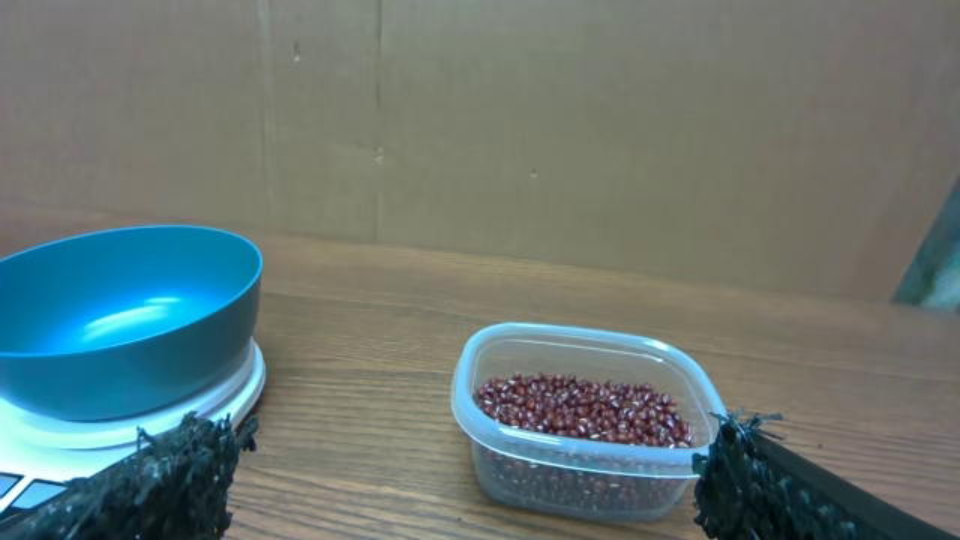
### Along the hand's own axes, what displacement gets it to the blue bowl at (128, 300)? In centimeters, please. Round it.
27 to the left; 11 down; 26 forward

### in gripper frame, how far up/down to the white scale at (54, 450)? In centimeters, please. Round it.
14 down

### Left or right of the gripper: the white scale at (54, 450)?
left

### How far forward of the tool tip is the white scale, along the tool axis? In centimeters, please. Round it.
13

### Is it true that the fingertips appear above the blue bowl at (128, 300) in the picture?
no

